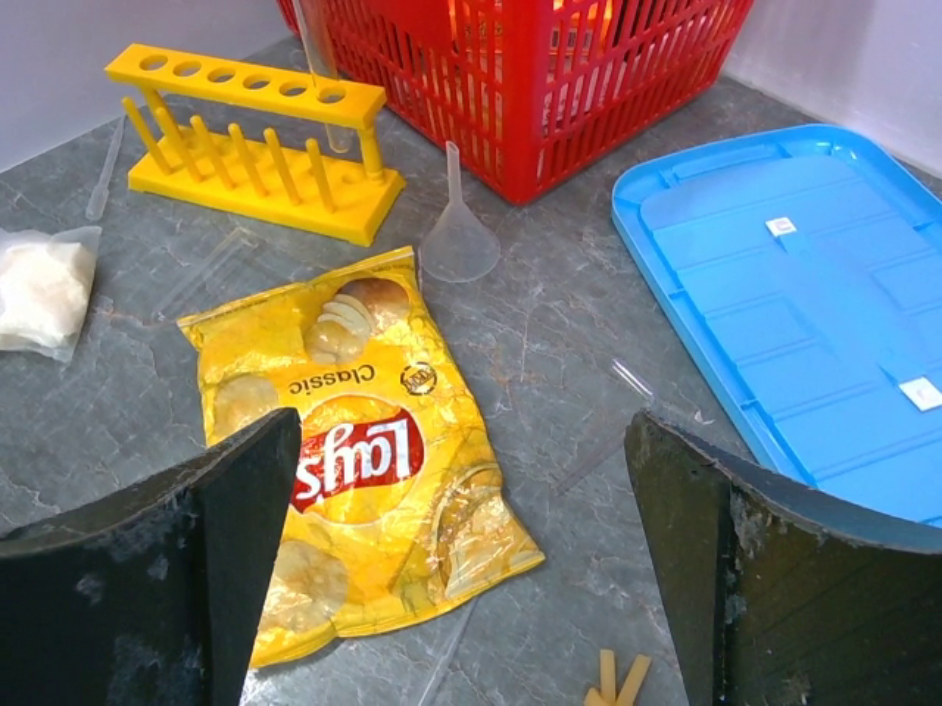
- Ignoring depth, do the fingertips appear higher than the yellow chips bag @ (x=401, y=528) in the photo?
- yes
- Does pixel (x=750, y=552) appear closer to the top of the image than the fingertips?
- no
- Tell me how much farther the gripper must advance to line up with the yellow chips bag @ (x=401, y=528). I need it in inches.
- about 2.1in
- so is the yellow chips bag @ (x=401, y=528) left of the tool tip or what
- yes
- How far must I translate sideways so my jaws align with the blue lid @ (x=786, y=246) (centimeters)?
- right: 24.7cm
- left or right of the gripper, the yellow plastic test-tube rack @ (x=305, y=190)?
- left
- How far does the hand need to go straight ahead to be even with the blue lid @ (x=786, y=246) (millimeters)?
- about 256mm
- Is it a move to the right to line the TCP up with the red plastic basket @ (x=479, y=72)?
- yes
